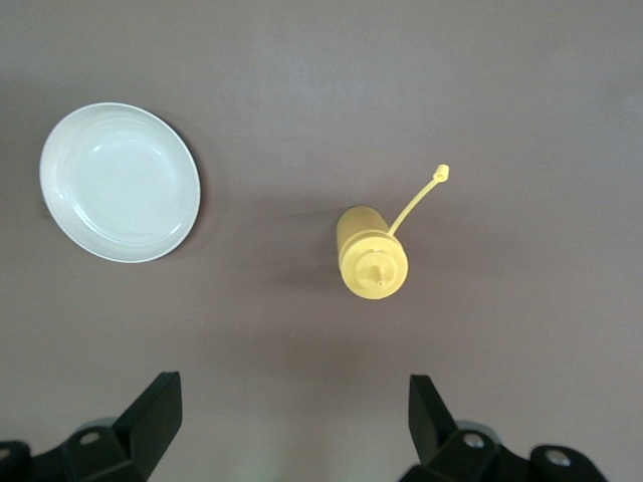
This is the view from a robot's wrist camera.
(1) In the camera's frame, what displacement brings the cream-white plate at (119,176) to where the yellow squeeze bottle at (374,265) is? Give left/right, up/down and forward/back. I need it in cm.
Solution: Right by 30.9 cm, then down by 10.6 cm, then back by 14.2 cm.
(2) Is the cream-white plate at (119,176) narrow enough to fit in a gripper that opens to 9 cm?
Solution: No.
